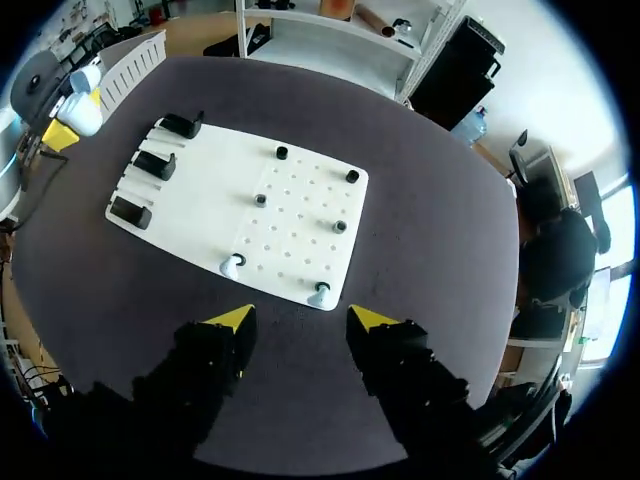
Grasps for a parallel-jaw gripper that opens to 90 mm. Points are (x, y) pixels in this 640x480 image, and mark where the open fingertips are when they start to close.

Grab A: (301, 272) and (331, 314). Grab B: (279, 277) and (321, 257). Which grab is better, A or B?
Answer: A

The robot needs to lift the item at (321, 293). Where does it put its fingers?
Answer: [[305, 282], [326, 307]]

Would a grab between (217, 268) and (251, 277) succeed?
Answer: Yes

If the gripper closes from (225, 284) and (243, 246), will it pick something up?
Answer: Yes

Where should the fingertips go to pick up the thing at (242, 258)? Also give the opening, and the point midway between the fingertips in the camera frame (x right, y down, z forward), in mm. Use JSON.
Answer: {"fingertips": [[216, 261], [255, 271]], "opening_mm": 38, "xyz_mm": [-65, 30, 180]}

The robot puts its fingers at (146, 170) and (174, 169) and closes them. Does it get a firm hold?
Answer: No

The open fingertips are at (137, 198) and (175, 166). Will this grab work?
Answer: No

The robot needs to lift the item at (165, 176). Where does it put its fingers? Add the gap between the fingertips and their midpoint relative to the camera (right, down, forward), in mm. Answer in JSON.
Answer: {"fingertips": [[151, 185], [169, 154]], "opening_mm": 42, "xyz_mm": [-169, -73, 191]}

